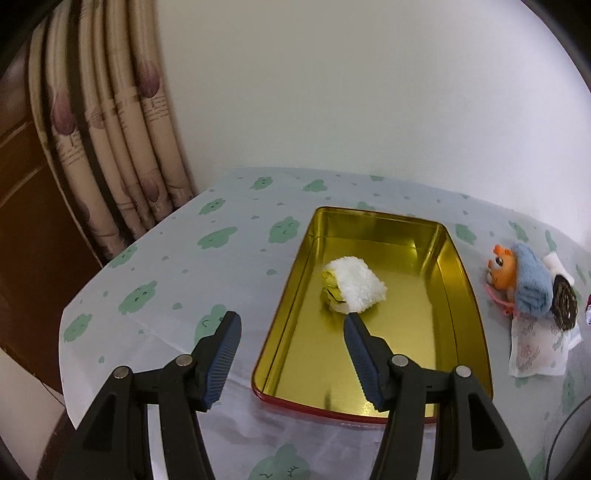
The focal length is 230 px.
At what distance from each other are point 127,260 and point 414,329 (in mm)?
424

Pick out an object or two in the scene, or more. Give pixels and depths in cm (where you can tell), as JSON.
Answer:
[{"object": "orange plush toy", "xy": [500, 267]}, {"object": "gold metal tray", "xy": [476, 332], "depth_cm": 14.0}, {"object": "flat printed plastic packet", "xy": [532, 350]}, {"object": "rolled light blue towel", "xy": [532, 282]}, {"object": "beige curtain", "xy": [122, 147], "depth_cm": 48.3}]

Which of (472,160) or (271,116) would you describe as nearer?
(472,160)

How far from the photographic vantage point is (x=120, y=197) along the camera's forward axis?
0.52 meters

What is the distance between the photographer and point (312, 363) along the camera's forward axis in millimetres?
185

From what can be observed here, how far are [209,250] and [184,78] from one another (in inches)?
22.58

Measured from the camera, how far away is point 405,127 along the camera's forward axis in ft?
1.21

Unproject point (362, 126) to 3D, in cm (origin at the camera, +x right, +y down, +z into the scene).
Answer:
(14.9, -26.8, 41.3)

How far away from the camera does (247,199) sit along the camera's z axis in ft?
1.45

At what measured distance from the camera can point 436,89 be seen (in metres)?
0.29

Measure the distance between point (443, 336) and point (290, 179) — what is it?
0.42 metres

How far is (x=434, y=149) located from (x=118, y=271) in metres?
0.63

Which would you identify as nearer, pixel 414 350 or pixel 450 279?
pixel 414 350

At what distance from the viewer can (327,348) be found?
0.644 feet

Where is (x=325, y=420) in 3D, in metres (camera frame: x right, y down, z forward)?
(0.026, 0.131, 0.142)

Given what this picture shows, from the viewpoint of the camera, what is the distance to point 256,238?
0.34 m

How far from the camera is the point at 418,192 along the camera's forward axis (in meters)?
0.41

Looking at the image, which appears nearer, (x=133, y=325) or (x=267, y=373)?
(x=267, y=373)
